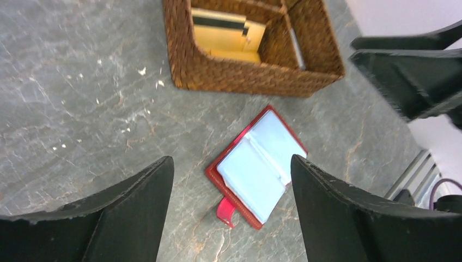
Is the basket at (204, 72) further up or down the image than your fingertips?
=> In the image, the basket at (204, 72) appears further up.
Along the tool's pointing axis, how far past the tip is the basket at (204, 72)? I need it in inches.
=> Roughly 5.7 inches ahead of the tips.
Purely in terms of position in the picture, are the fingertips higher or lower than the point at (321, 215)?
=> In the picture, the fingertips appear higher than the point at (321, 215).
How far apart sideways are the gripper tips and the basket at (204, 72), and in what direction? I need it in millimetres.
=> 32 millimetres left to line up with the basket at (204, 72).
